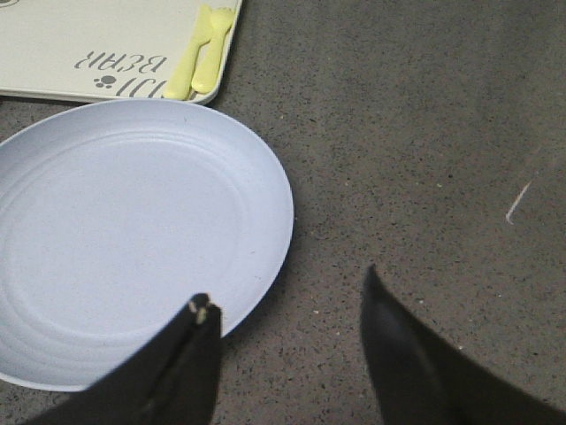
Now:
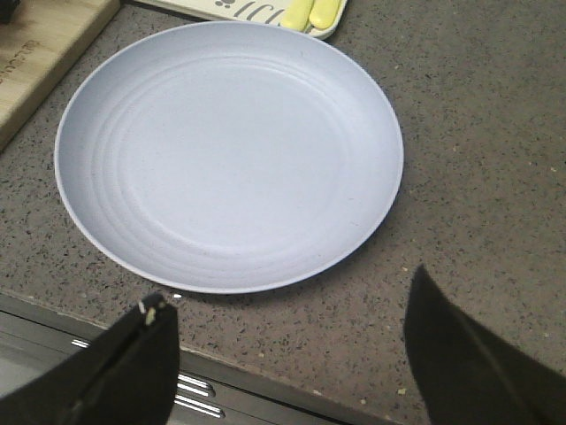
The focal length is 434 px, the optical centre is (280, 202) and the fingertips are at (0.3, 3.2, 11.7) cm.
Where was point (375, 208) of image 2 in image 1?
[274, 258]
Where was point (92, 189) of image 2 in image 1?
out of view
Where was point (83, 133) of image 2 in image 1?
out of view
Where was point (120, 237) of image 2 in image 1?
[7, 348]
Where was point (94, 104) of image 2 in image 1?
out of view
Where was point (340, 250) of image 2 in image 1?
[244, 308]
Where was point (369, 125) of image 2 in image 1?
[260, 177]
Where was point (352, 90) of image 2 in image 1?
[239, 147]
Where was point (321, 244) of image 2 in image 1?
[227, 306]
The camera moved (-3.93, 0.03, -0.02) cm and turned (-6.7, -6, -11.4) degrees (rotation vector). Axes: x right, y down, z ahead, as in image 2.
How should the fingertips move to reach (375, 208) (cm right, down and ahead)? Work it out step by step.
Match in image 1: (274, 258)
Lens distortion: small
With the camera's turn undone = (274, 258) rotated by (6.7, 6, 11.4) degrees = (313, 210)
Shift in x = 313 - 375 = -62 px
Pixels from centre = 313 - 280 = 33 px
Depth = (focal length · move right - pixels from centre · move ahead) / shift = (434 · (-3.93) - 33 · (-0.02)) / (-62) = (-1705.62 - (-0.66)) / (-62) = -1704.96 / (-62) = 27.5 cm
Right of the camera = (x - centre x) · depth / focal length = (375 - 280) · 27.5 / 434 = 6.0 cm
Down from the camera = (y - centre y) · depth / focal length = (208 - 202) · 27.5 / 434 = 0.4 cm
Offset = (right, down, depth) - fingertips = (6.0, 0.4, 27.5) - (0.3, 3.2, 11.7) = (5.7, -2.8, 15.8) cm
If I closed now, would that point be between the fingertips? no
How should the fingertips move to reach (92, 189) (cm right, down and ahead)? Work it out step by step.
Match in image 1: out of view, so can't triangulate
Estimated depth ≈ 28.5 cm
Right of the camera ≈ -12.2 cm
Down from the camera ≈ -0.9 cm
Offset = (right, down, depth) - fingertips = (-12.2, -0.9, 28.5) - (0.3, 3.2, 11.7) = (-12.5, -4.1, 16.8) cm
If I closed now, would that point be between the fingertips? no
